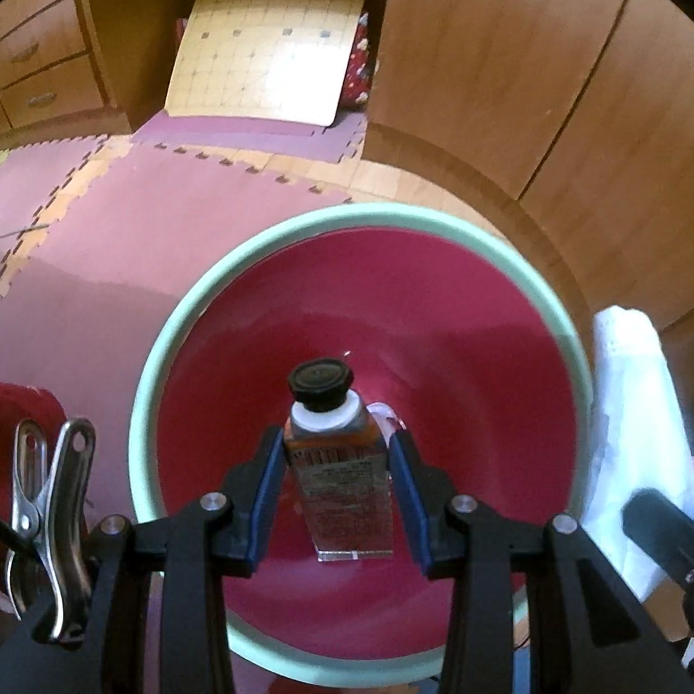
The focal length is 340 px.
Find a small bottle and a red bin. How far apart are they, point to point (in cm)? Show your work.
Small bottle: pixel (335, 471), depth: about 11.3 cm
Red bin: pixel (461, 331), depth: about 22.6 cm
Offset in the image plane: about 10.3 cm
Depth offset = 22.6 - 11.3 = 11.3 cm
Distance = sqrt(offset in the image plane^2 + depth offset^2) = sqrt(10.3^2 + 11.3^2) = 15.3 cm
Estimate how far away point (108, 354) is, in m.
0.389
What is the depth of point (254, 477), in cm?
9.1
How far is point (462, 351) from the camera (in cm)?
23.3
